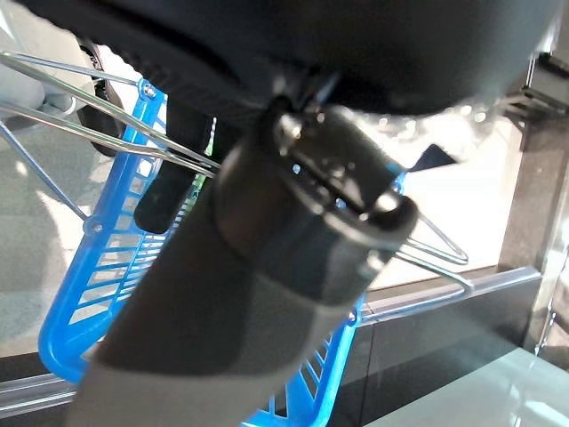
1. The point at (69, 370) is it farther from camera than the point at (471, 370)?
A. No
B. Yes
A. No
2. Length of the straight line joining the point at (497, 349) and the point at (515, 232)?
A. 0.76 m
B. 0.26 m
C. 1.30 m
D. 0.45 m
D. 0.45 m
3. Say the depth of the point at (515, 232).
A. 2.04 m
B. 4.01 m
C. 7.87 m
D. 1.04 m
D. 1.04 m
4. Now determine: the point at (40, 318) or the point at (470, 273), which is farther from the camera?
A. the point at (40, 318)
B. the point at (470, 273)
B. the point at (470, 273)
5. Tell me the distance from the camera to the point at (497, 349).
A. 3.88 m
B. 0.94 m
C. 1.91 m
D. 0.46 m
B. 0.94 m
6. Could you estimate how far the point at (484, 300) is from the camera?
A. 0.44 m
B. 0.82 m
B. 0.82 m
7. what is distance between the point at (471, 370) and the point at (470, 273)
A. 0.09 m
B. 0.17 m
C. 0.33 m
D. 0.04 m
C. 0.33 m
